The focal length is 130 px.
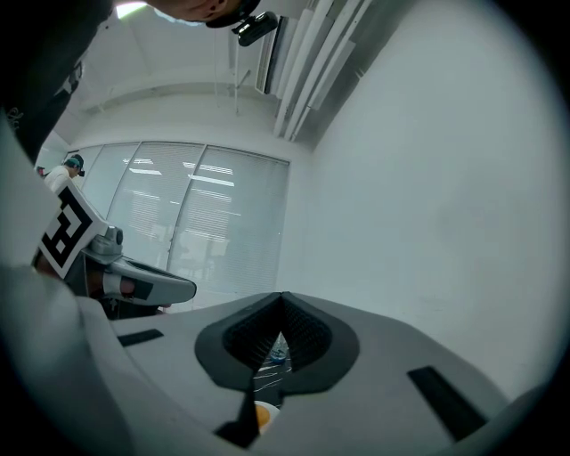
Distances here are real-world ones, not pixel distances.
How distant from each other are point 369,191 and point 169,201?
1776 mm

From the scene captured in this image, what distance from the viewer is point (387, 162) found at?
0.54 meters

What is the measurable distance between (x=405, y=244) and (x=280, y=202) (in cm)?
125.0

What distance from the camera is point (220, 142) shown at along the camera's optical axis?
1431 mm

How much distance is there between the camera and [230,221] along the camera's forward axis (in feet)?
4.31

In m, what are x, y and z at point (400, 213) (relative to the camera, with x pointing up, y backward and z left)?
(0.054, -0.459, -0.486)

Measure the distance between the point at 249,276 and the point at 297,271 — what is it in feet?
1.59

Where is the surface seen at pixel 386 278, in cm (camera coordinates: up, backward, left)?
(-22.1, -46.6, -43.3)

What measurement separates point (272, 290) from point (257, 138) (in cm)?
184.9

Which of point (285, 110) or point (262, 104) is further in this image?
point (262, 104)

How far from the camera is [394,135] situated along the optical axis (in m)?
0.49

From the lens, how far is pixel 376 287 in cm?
50.4

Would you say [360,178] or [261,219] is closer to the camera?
[360,178]

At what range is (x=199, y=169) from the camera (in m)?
1.33

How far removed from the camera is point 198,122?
140.6cm

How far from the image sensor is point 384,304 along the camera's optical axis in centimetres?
44.1

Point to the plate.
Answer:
(267,419)

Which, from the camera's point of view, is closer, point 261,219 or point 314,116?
point 261,219
